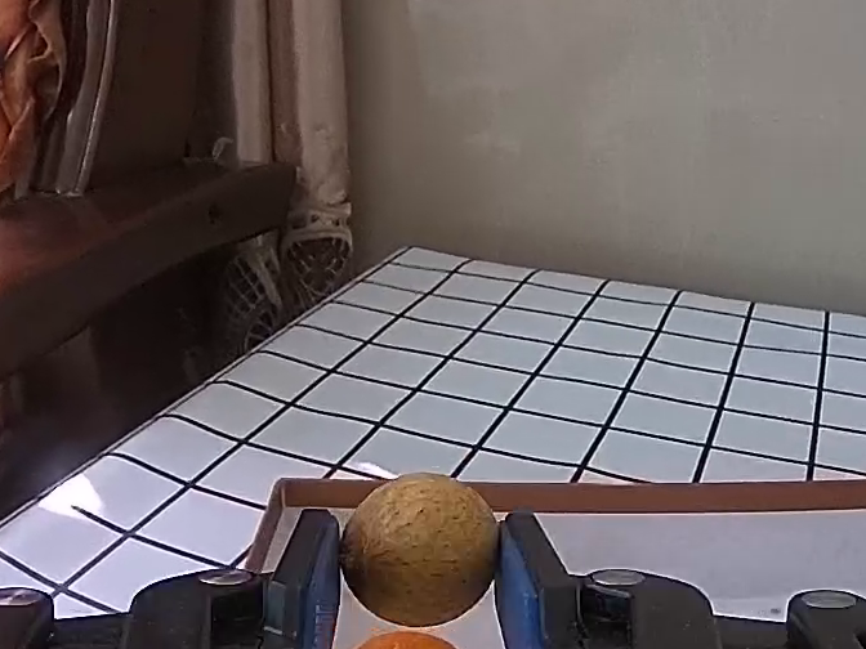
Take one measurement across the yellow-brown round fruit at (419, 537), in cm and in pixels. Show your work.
Physical size: about 2.2 cm
Edge pixels: (419, 474), (419, 626)
Size in pixels = 626 - 474 = 152 px
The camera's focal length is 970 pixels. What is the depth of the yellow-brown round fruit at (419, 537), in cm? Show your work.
Depth = focal length * physical size / size in pixels = 970 * 2.2 / 152 = 14.0 cm
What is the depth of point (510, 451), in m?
0.415
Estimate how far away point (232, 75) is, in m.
0.650
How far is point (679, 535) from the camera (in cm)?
29.7
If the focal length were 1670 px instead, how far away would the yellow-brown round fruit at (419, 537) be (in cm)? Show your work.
Depth = focal length * physical size / size in pixels = 1670 * 2.2 / 152 = 24.2 cm
